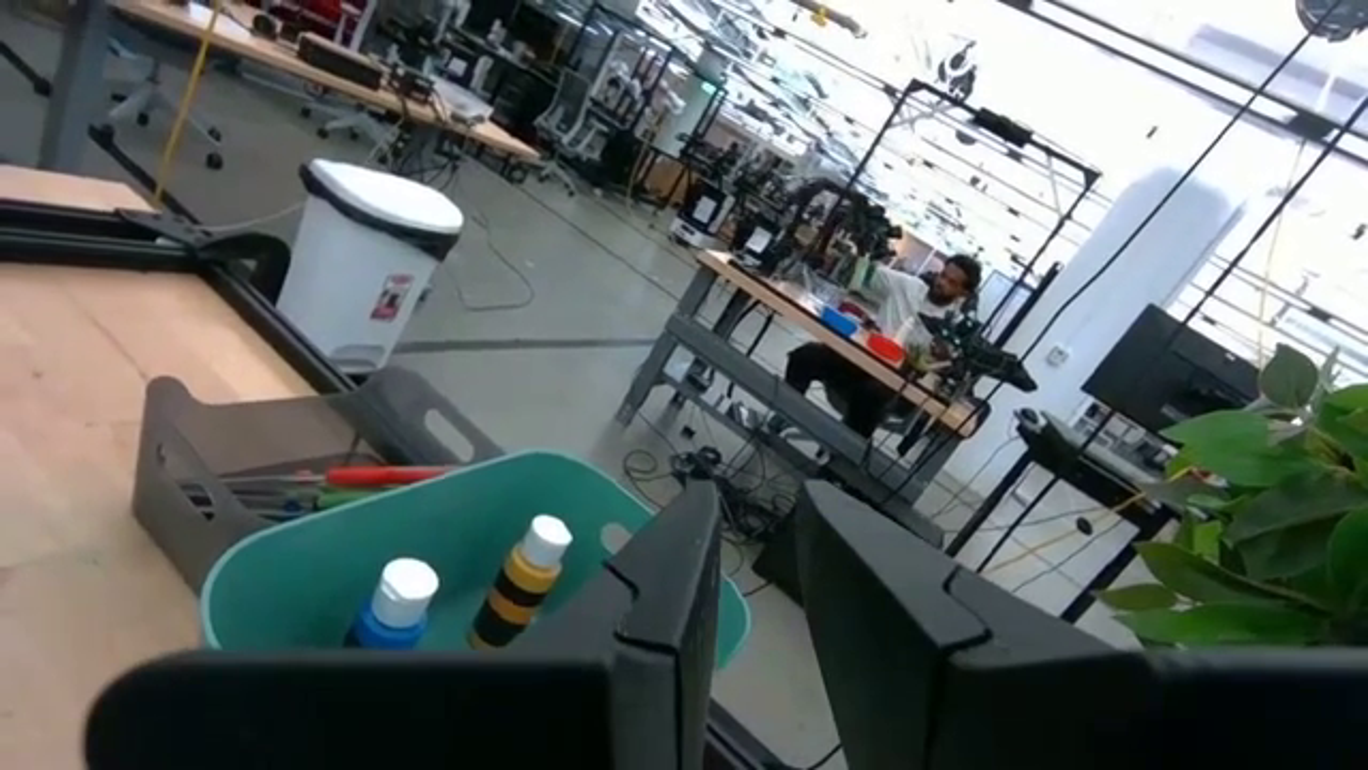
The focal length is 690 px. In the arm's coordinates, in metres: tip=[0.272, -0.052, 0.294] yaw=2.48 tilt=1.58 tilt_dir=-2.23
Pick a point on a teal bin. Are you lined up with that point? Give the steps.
Teal bin: at (291, 578)
Where the gripper would land if lowered vertically: below the picture
Offset right in the picture ≈ -0.112 m
Offset up in the picture ≈ 0.166 m
Picture right, in the arm's axes = (cos(yaw), sin(yaw)) = (cos(2.48), sin(2.48)) = (-0.789, 0.614)
Picture up, in the arm's axes = (-sin(yaw), cos(yaw)) = (-0.614, -0.789)
Move = offset right × picture right + offset up × picture up = -0.112 × (-0.789, 0.614) + 0.166 × (-0.614, -0.789) = (-0.014, -0.200) m
New position = tip + move = (0.272, -0.052) + (-0.014, -0.200) = (0.258, -0.252) m
Length of the move = √((-0.014)² + (-0.200)²) = 0.200 m
Lined up (within 0.02 m)? 0.200 ≥ 0.02, so no
